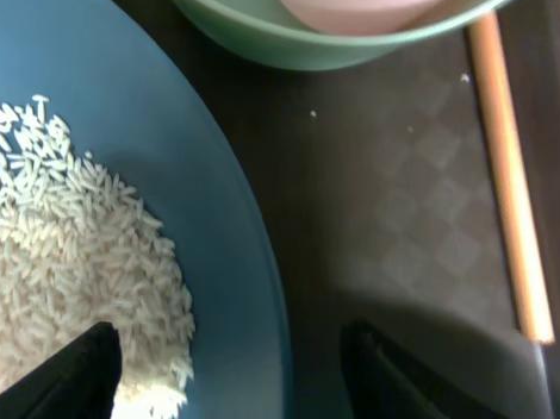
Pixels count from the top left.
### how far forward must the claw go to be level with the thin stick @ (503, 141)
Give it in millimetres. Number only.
52

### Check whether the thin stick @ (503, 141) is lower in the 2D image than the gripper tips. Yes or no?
no

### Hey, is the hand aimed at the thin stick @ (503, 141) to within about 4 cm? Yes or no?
no

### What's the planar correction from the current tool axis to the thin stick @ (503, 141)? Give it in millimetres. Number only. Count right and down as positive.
(91, -36)

